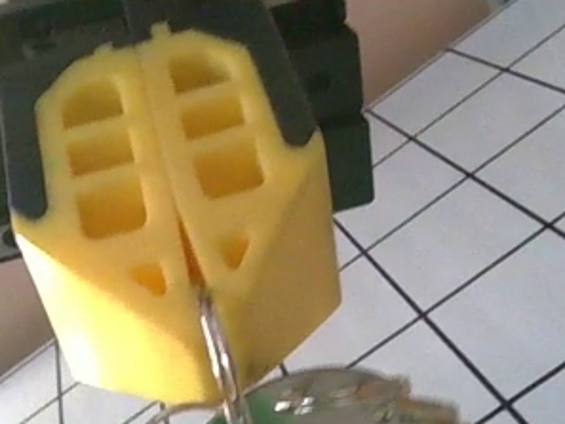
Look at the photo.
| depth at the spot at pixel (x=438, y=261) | 21.6in |
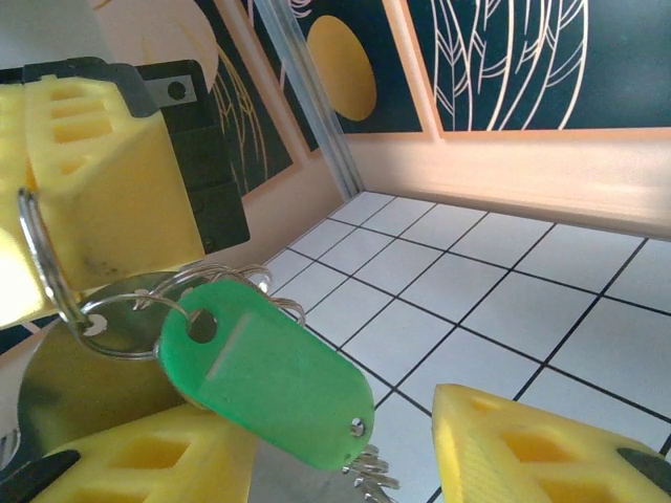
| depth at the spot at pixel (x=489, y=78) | 19.8in |
